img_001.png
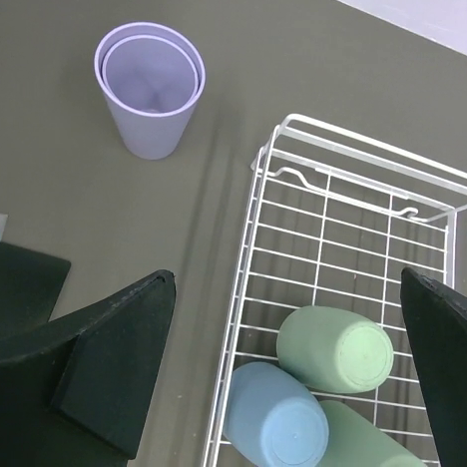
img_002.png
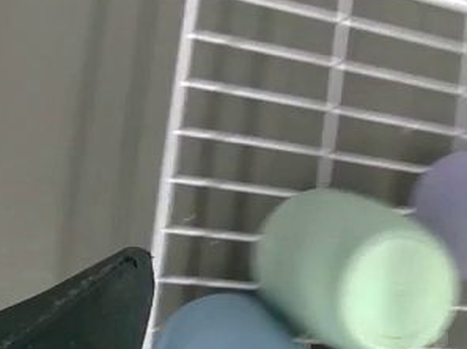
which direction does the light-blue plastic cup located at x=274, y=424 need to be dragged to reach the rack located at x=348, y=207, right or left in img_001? right
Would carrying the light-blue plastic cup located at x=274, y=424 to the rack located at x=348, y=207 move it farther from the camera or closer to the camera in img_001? farther
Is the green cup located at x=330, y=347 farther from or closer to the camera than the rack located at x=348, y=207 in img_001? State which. closer
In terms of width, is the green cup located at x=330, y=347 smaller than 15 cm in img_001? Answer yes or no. yes
